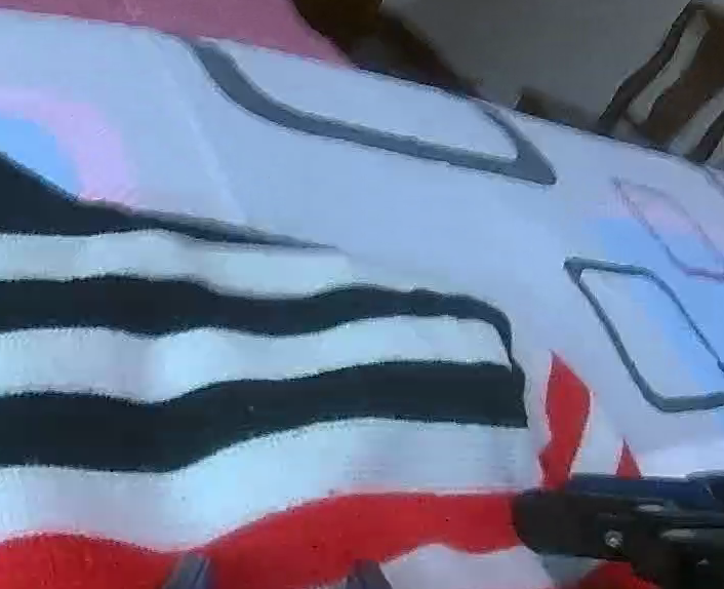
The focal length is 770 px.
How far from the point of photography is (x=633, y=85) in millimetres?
2299

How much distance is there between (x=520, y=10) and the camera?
2.775 metres

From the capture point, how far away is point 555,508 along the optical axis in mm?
197

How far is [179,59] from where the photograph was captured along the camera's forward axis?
39.1cm

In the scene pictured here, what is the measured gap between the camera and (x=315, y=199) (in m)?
0.337

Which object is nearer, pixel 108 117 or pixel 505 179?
pixel 108 117

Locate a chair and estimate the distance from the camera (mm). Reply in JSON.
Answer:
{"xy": [693, 79], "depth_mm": 2158}

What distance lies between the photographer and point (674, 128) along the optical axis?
220.1cm

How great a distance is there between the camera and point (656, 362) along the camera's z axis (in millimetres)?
381

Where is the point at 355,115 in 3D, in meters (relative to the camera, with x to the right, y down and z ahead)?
(-0.003, -0.103, 0.432)

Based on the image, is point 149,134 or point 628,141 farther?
point 628,141

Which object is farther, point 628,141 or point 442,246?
point 628,141

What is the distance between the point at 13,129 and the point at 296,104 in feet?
0.550

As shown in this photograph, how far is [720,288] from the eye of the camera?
51.7 cm

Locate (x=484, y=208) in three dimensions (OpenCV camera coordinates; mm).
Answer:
(67, -48, 413)

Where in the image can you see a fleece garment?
[199,385]

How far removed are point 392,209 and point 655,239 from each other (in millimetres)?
247

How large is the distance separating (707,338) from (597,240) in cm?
9.1

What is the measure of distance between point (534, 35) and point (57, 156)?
2.722m
